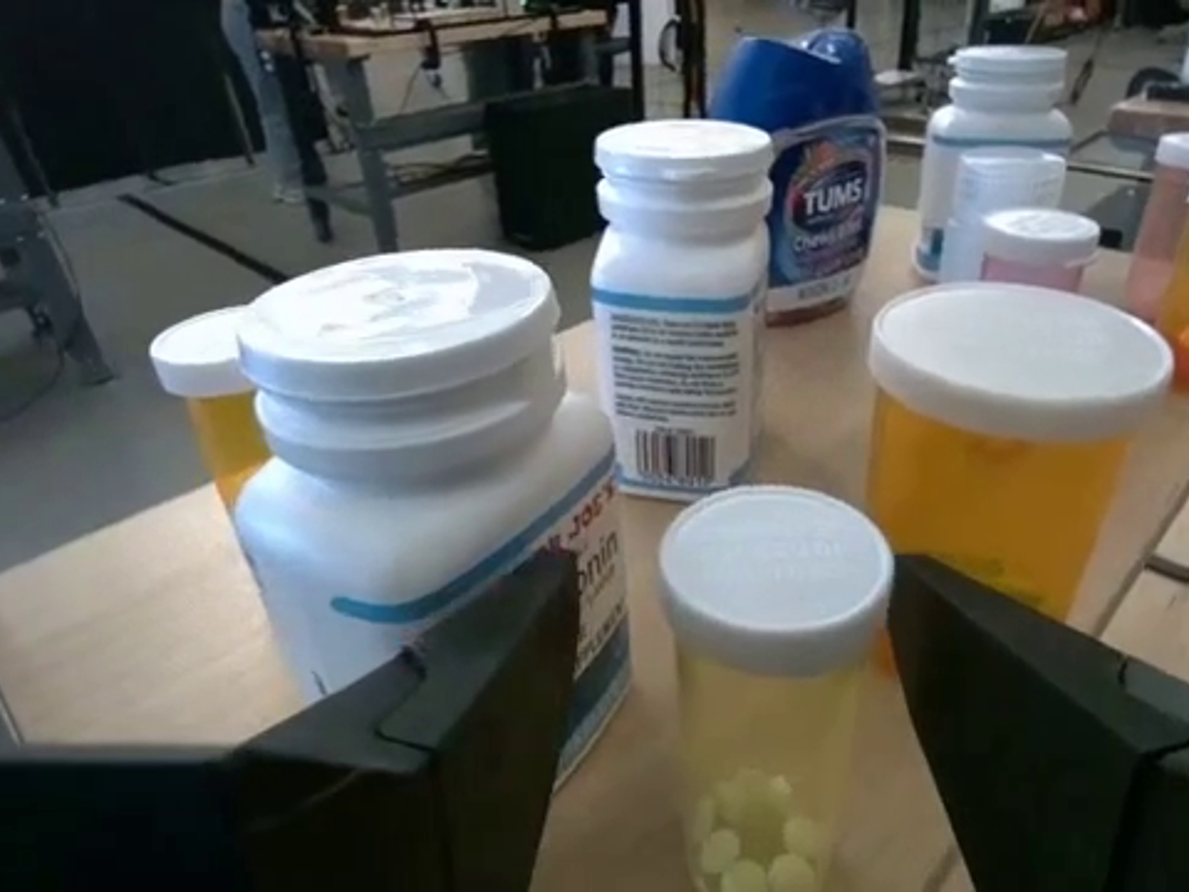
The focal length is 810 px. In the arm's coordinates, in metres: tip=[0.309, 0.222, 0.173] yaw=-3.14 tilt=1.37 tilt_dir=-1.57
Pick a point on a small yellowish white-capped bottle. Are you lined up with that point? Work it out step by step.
Small yellowish white-capped bottle: pixel (776, 595)
Going straight down, the gripper lands at: (750, 593)
Gap right in the picture ≈ 0.002 m
Gap up in the picture ≈ -0.018 m
Picture right, in the arm's axes = (cos(yaw), sin(yaw)) = (cos(-3.14), sin(-3.14)) = (-1.000, -0.002)
Picture up, in the arm's axes = (-sin(yaw), cos(yaw)) = (0.002, -1.000)
Move = gap right × picture right + gap up × picture up = 0.002 × (-1.000, -0.002) + (-0.018) × (0.002, -1.000) = (-0.002, 0.018) m
Goal = tip + move = (0.309, 0.222) + (-0.002, 0.018) = (0.307, 0.240) m
Distance to move = √((-0.002)² + 0.018²) = 0.018 m
Lined up (within 0.02 m)? 0.018 < 0.02, so yes
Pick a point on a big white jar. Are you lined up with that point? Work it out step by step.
Big white jar: pixel (412, 472)
Going straight down, the gripper lands at: (750, 593)
Gap right in the picture ≈ -0.037 m
Gap up in the picture ≈ -0.012 m, ignoring height (the point only appears above the landing spot because of the viewpoint)
Picture right, in the arm's axes = (cos(yaw), sin(yaw)) = (cos(-3.14), sin(-3.14)) = (-1.000, -0.002)
Picture up, in the arm's axes = (-sin(yaw), cos(yaw)) = (0.002, -1.000)
Move = gap right × picture right + gap up × picture up = -0.037 × (-1.000, -0.002) + (-0.012) × (0.002, -1.000) = (0.037, 0.012) m
Goal = tip + move = (0.309, 0.222) + (0.037, 0.012) = (0.346, 0.234) m
Distance to move = √(0.037² + 0.012²) = 0.039 m
Lined up (within 0.02 m)? 0.039 ≥ 0.02, so no
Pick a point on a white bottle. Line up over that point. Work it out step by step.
White bottle: pixel (677, 298)
Going straight down, the gripper lands at: (750, 593)
Gap right in the picture ≈ -0.010 m
Gap up in the picture ≈ 0.082 m
Picture right, in the arm's axes = (cos(yaw), sin(yaw)) = (cos(-3.14), sin(-3.14)) = (-1.000, -0.002)
Picture up, in the arm's axes = (-sin(yaw), cos(yaw)) = (0.002, -1.000)
Move = gap right × picture right + gap up × picture up = -0.010 × (-1.000, -0.002) + 0.082 × (0.002, -1.000) = (0.010, -0.082) m
Goal = tip + move = (0.309, 0.222) + (0.010, -0.082) = (0.319, 0.140) m
Distance to move = √(0.010² + (-0.082)²) = 0.083 m
Already lined up (within 0.02 m)? 0.083 ≥ 0.02, so no
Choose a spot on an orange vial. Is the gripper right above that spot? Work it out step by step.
Orange vial: pixel (1019, 459)
Going straight down, the gripper lands at: (750, 593)
Gap right in the picture ≈ 0.040 m
Gap up in the picture ≈ 0.014 m
Picture right, in the arm's axes = (cos(yaw), sin(yaw)) = (cos(-3.14), sin(-3.14)) = (-1.000, -0.002)
Picture up, in the arm's axes = (-sin(yaw), cos(yaw)) = (0.002, -1.000)
Move = gap right × picture right + gap up × picture up = 0.040 × (-1.000, -0.002) + 0.014 × (0.002, -1.000) = (-0.040, -0.014) m
Goal = tip + move = (0.309, 0.222) + (-0.040, -0.014) = (0.269, 0.208) m
Distance to move = √((-0.040)² + (-0.014)²) = 0.042 m
Lined up (within 0.02 m)? 0.042 ≥ 0.02, so no
